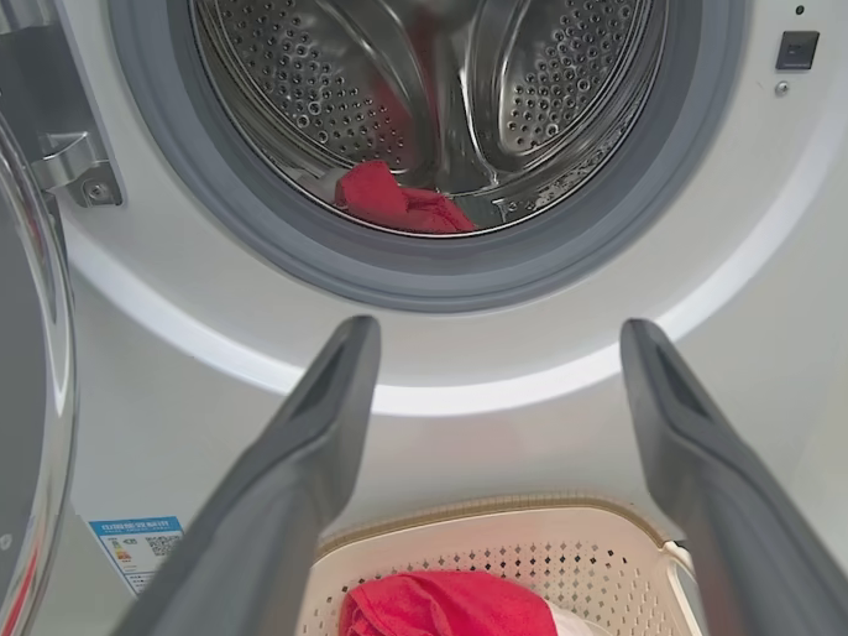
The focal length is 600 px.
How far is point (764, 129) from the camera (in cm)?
35.1
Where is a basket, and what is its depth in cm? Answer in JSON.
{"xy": [574, 548], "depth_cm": 46.5}
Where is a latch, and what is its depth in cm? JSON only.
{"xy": [8, 32], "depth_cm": 25.0}
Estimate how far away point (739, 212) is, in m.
0.378
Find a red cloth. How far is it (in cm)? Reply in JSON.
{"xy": [446, 632], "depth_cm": 40.6}
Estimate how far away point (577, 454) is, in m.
0.452
